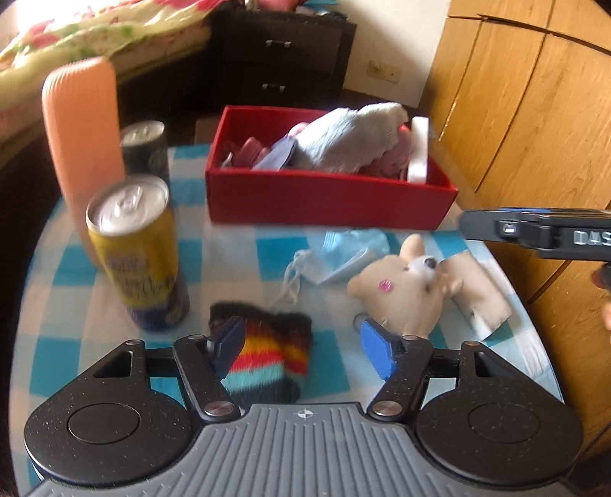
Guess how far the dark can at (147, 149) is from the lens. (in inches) 9.0
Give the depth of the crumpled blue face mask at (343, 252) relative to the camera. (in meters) 0.267
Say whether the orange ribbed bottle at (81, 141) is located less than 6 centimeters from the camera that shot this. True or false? False
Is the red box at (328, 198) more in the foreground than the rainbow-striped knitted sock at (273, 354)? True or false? False
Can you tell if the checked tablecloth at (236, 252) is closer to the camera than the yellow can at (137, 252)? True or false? False
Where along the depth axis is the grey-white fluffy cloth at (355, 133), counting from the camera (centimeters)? 26.4
